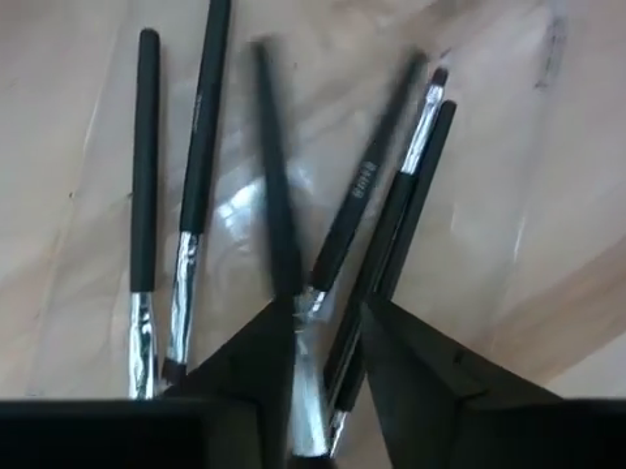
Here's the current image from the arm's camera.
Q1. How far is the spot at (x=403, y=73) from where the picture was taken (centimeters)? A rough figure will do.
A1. ~15 centimeters.

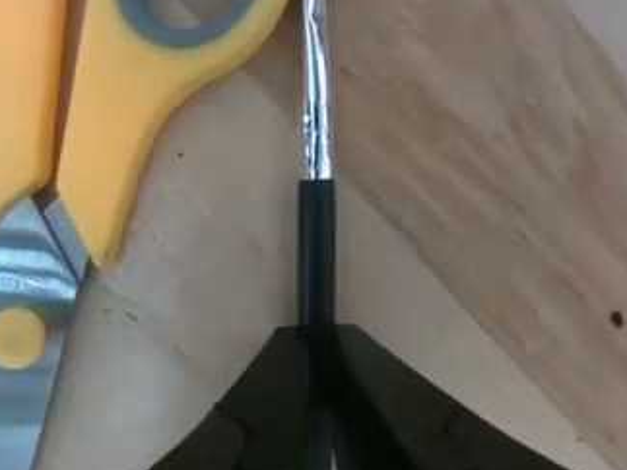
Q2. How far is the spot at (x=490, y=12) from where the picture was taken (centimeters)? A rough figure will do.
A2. ~10 centimeters.

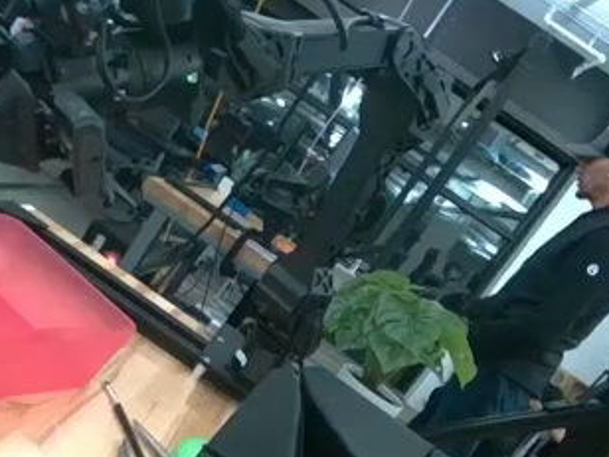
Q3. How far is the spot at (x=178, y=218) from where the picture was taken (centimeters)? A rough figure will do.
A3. ~211 centimeters.

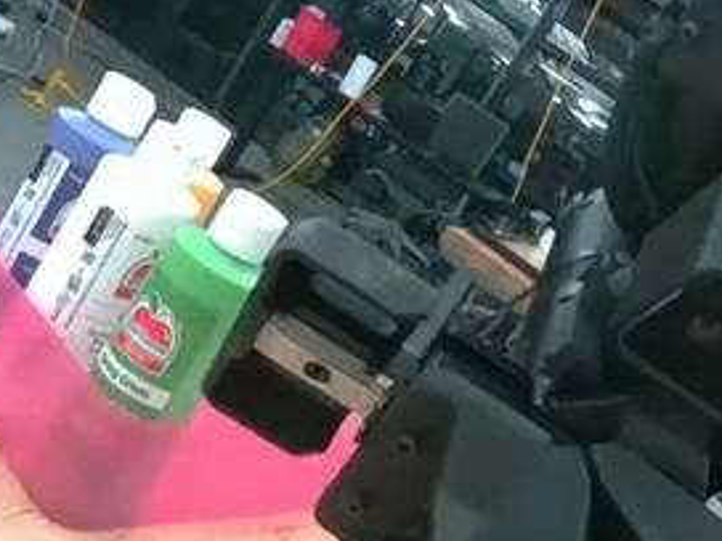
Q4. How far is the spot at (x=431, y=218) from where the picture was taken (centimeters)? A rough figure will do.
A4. ~438 centimeters.

